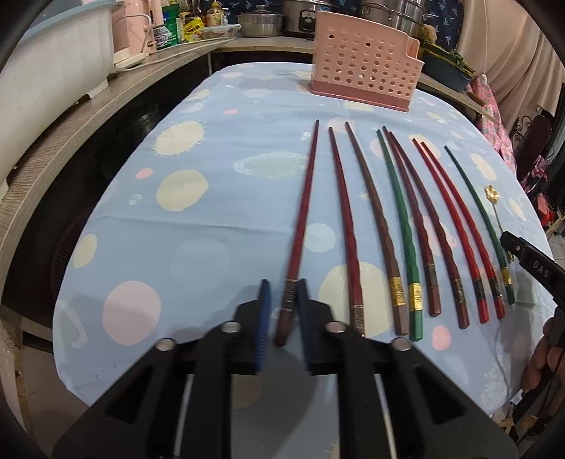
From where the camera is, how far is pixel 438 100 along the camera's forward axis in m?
0.410

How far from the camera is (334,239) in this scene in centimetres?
14.9

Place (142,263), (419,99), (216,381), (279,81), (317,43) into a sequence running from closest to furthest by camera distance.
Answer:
(216,381) → (142,263) → (317,43) → (279,81) → (419,99)

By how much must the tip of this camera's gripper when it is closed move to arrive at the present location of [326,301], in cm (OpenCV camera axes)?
(2.6, 0.9, -0.7)

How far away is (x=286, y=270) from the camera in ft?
0.440

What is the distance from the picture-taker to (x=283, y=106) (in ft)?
0.857

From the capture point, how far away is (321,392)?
0.303 ft

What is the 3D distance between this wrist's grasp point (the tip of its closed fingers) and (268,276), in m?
0.011

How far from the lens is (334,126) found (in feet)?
0.771

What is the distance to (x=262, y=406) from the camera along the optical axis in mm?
86

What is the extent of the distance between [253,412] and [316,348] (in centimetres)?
6.2

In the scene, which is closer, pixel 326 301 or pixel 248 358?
pixel 248 358

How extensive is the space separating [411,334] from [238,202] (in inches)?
6.10

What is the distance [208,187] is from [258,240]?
0.220 feet

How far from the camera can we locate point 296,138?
0.215 meters

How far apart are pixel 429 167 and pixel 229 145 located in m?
0.226

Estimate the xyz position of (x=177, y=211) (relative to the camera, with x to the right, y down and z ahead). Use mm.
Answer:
(-82, -14, 155)

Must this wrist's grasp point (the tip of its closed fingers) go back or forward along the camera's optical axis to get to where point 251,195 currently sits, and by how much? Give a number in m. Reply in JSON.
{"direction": "forward", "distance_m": 0.037}

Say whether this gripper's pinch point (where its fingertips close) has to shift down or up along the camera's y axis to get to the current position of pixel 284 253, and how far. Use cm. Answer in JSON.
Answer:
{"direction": "up", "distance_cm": 1.9}

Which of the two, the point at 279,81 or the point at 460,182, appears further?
the point at 279,81

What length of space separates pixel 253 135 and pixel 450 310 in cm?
24.4

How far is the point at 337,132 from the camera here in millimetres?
228

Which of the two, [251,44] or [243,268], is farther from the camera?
[251,44]

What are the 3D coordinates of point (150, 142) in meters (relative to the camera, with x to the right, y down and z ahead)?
(-0.160, -0.104, 0.212)

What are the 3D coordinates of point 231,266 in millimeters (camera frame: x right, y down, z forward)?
(-33, 23, 134)

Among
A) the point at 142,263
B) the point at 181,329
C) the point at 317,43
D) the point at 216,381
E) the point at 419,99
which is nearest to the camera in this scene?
the point at 216,381

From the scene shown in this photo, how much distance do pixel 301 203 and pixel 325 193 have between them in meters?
0.024
